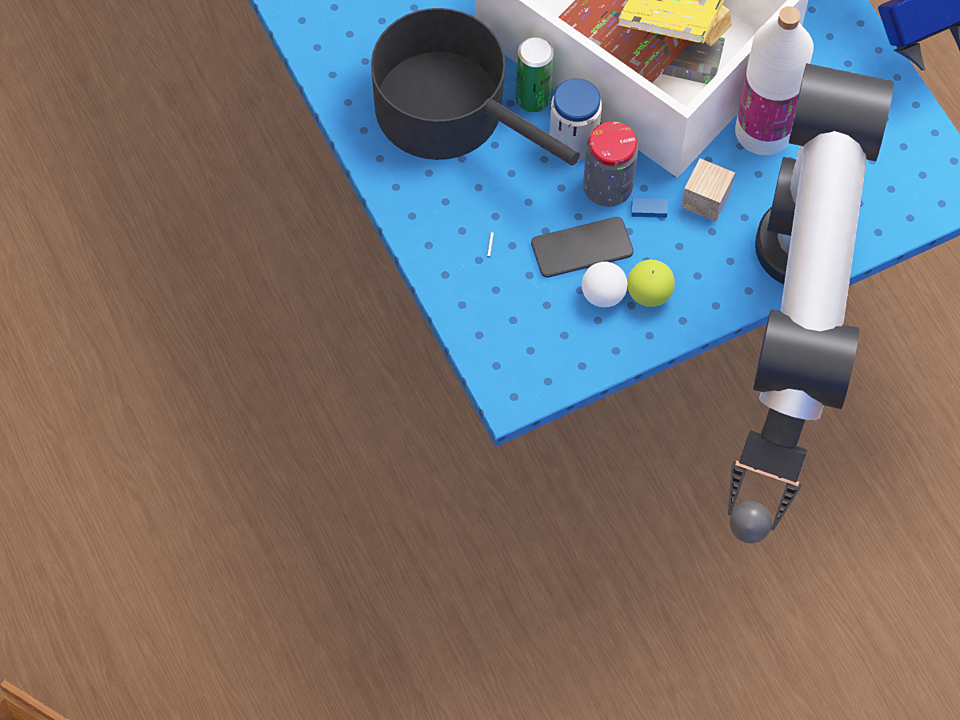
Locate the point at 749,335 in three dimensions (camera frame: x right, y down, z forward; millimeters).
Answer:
(470, -43, 4352)

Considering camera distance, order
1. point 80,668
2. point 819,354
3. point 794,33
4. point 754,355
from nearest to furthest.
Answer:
point 819,354
point 794,33
point 80,668
point 754,355

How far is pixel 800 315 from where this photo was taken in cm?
325.1

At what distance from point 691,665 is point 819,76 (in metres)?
1.20

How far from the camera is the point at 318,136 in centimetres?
451.8

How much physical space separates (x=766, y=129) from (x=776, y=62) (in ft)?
0.56

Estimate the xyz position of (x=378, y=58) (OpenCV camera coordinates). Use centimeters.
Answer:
(-15.2, -45.5, 375.1)

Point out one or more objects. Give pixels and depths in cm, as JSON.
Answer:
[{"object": "bottle", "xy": [773, 83], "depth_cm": 359.9}]

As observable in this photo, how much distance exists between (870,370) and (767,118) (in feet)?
2.58

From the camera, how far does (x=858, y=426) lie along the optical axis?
4278mm

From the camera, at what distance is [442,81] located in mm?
3821

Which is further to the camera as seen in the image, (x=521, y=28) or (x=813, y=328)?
(x=521, y=28)

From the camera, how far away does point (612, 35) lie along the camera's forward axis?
148.22 inches

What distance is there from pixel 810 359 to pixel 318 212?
143.8 cm

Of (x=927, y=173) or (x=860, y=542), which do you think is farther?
(x=860, y=542)

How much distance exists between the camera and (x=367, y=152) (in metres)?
3.77

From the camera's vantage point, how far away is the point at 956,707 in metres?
4.06

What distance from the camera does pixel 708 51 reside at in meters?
3.82
